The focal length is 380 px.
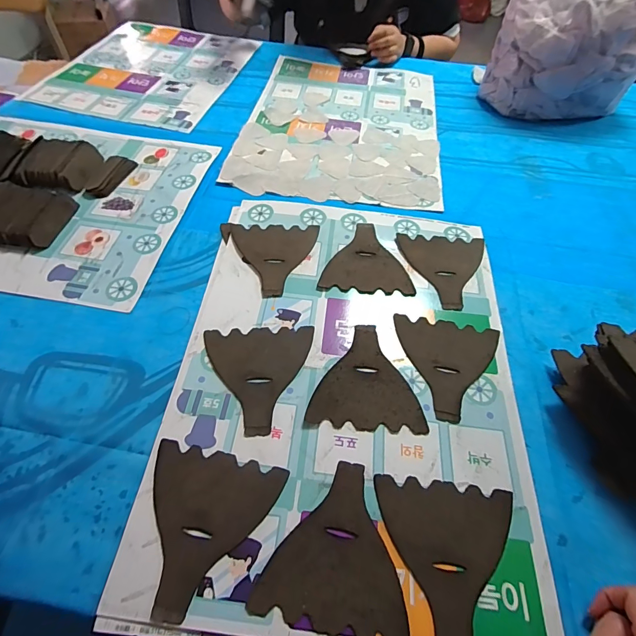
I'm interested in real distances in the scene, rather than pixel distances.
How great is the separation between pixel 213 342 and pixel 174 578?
23.4 centimetres

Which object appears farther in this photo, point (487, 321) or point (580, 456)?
point (487, 321)

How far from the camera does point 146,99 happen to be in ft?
2.559

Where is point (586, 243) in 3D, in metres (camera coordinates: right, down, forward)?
(0.423, -0.119, 0.592)

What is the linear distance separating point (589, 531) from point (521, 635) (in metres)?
0.119

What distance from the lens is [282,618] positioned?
0.318 meters

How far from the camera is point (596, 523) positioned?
37.1 centimetres

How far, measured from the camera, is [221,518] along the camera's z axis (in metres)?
0.355

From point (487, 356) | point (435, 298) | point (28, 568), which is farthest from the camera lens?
point (435, 298)

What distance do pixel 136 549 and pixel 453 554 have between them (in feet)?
0.929

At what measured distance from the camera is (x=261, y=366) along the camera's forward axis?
1.458 feet

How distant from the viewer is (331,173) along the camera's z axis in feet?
2.148

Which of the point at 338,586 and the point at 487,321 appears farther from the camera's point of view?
the point at 487,321

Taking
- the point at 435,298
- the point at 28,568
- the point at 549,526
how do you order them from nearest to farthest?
the point at 28,568 < the point at 549,526 < the point at 435,298

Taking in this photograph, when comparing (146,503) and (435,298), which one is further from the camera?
(435,298)

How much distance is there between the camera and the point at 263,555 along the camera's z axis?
341 millimetres

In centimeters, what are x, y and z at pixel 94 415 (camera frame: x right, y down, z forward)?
(-24.2, 10.4, 40.9)

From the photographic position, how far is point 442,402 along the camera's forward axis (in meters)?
0.429

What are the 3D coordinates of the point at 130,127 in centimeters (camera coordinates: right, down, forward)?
(-36.6, -37.4, 72.4)

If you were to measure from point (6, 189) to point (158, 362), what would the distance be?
0.387 metres

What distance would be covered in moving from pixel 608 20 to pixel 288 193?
642 mm

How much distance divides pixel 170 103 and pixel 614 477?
0.948 m

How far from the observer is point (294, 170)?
660mm
